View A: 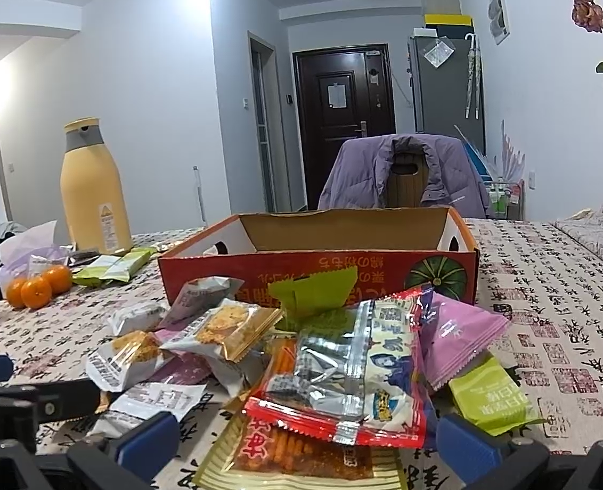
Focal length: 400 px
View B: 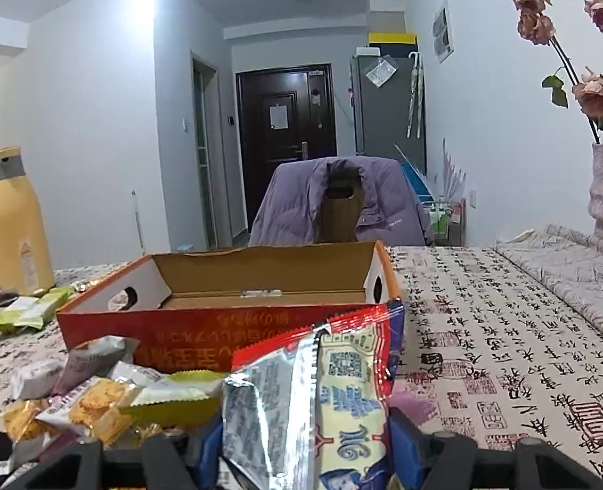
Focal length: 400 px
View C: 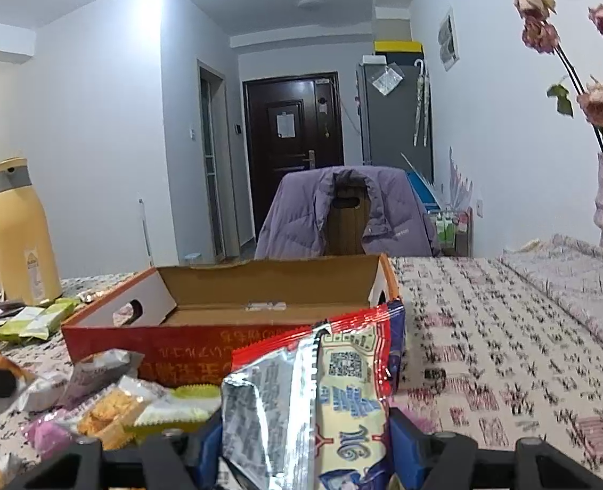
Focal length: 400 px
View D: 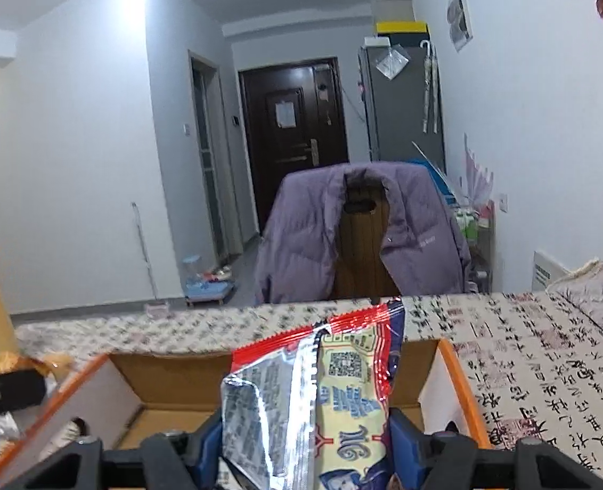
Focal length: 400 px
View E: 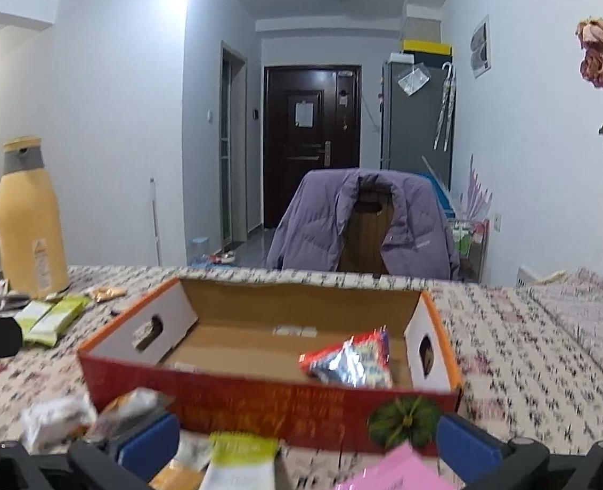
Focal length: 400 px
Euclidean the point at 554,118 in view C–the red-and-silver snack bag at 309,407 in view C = 1.29 metres
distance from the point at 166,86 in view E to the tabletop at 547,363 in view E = 2.97 metres
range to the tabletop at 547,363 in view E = 0.43 metres
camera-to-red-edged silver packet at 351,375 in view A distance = 0.19 metres
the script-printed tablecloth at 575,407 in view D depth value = 0.28 metres
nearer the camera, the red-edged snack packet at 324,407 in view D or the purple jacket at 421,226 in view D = the red-edged snack packet
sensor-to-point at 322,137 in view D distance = 4.63 metres
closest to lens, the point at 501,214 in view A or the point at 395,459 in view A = the point at 395,459 in view A
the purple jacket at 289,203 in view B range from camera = 1.36 metres
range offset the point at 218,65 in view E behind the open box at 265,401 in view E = 3.11 metres
